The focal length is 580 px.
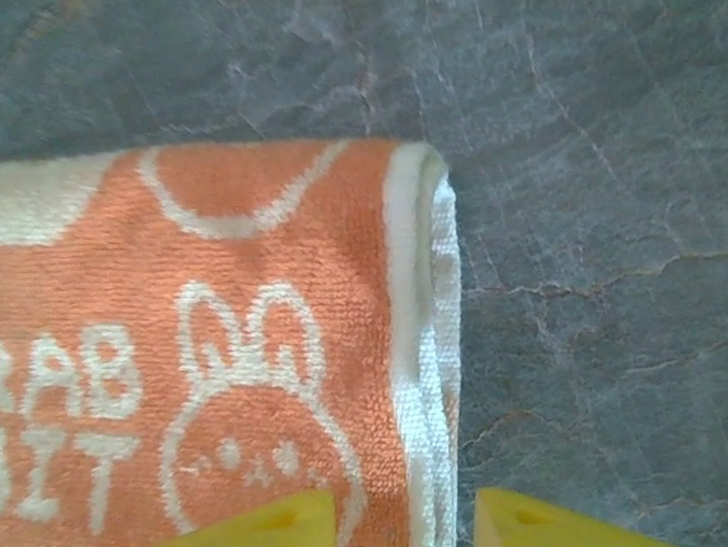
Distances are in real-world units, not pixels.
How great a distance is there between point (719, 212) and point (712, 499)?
59 millimetres

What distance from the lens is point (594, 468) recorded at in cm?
11.9

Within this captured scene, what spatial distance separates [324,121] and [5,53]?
9.8 cm

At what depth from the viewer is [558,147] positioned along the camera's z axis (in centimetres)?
12.3

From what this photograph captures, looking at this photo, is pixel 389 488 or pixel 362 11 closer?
pixel 389 488

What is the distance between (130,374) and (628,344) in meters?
0.113

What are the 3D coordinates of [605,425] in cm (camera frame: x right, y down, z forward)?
(5.2, 3.3, 11.9)

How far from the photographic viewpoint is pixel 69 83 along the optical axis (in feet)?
0.531

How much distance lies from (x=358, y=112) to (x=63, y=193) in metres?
0.070

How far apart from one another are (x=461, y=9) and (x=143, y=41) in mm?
83

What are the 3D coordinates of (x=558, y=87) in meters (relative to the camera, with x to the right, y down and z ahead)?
(0.042, -0.040, 0.123)

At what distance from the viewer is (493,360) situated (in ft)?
0.415

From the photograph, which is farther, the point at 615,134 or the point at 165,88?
the point at 165,88

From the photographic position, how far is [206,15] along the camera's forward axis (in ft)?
0.489

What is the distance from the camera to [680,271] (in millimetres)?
115

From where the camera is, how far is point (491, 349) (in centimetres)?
12.7

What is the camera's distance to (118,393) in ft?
0.453

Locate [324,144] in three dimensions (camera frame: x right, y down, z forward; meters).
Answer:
(-0.008, -0.027, 0.121)

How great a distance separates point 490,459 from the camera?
0.126m
